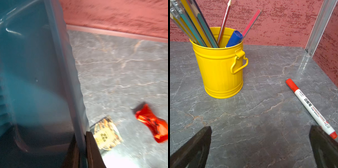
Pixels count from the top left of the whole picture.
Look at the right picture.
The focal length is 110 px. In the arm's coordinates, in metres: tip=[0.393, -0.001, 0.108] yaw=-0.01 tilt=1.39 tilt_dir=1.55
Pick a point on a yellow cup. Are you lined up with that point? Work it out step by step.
Yellow cup: pixel (221, 71)
Where the gripper would land if lowered straight down: (254, 167)
Gap right in the image ~ -0.068 m
Gap up in the image ~ 0.107 m
Image right, in the arm's axes = (cos(yaw), sin(yaw)) = (cos(-0.01), sin(-0.01)) = (1.000, -0.010)
Image up, in the arm's axes = (-sin(yaw), cos(yaw)) = (0.010, 1.000)
Move = gap right * image right + gap up * image up = -0.068 * (1.000, -0.010) + 0.107 * (0.010, 1.000) = (-0.067, 0.108) m
New position = tip + move = (0.393, -0.001) + (-0.067, 0.108) = (0.326, 0.107) m
Length of the move = sqrt((-0.067)**2 + 0.108**2) = 0.127 m
Lined up (within 0.02 m)? 0.127 >= 0.02, so no
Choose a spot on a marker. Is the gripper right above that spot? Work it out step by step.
Marker: pixel (312, 109)
Where the gripper would land if lowered straight down: (254, 167)
Gap right in the image ~ 0.117 m
Gap up in the image ~ 0.089 m
Image right, in the arm's axes = (cos(yaw), sin(yaw)) = (cos(-0.01), sin(-0.01)) = (1.000, -0.010)
Image up, in the arm's axes = (-sin(yaw), cos(yaw)) = (0.010, 1.000)
Move = gap right * image right + gap up * image up = 0.117 * (1.000, -0.010) + 0.089 * (0.010, 1.000) = (0.118, 0.088) m
New position = tip + move = (0.393, -0.001) + (0.118, 0.088) = (0.511, 0.087) m
Length of the move = sqrt(0.118**2 + 0.088**2) = 0.147 m
Lined up (within 0.02 m)? 0.147 >= 0.02, so no
